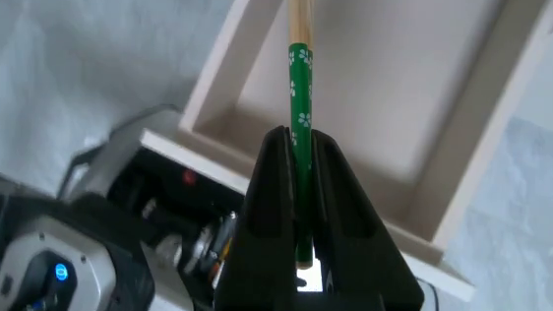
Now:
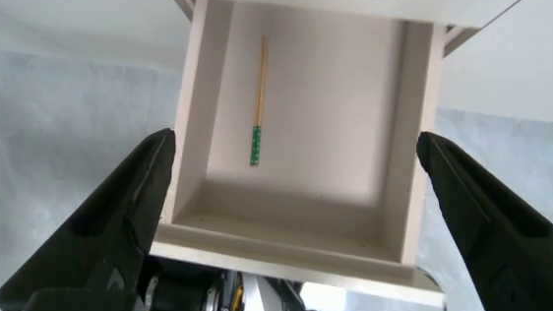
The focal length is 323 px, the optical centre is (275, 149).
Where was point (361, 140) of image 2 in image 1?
[416, 108]
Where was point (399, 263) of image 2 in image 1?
[429, 242]
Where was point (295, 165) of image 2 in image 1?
[335, 117]
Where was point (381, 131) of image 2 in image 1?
[441, 104]
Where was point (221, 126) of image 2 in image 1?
[268, 54]
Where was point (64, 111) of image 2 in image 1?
[107, 16]
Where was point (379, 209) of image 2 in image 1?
[414, 186]
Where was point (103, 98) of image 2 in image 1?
[149, 12]
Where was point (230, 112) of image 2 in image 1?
[281, 41]
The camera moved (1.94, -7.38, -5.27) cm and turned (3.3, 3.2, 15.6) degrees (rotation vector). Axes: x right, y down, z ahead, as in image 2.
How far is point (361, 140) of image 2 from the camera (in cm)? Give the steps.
Same point in image 1: (416, 108)
Lens distortion: small
Corrected for the turn = (416, 108) rotated by (-3.3, -3.2, -15.6) degrees = (381, 94)
Disparity in y = 94 - 140 = -46 px
Pixels from centre = 94 - 149 = -55 px
Depth = (focal length * move down - pixels from centre * move ahead) / disparity = (323 * (-7.38) - (-55) * (-5.27)) / (-46) = (-2383.74 - 289.85) / (-46) = -2673.59 / (-46) = 58.1 cm
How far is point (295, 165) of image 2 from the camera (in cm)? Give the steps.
Same point in image 1: (335, 117)
Lens distortion: small
Corrected for the turn = (335, 117) rotated by (-3.3, -3.2, -15.6) degrees = (308, 123)
Disparity in y = 123 - 165 = -42 px
Pixels from centre = 123 - 149 = -26 px
Depth = (focal length * move down - pixels from centre * move ahead) / disparity = (323 * (-7.38) - (-26) * (-5.27)) / (-42) = (-2383.74 - 137.02) / (-42) = -2520.76 / (-42) = 60.0 cm
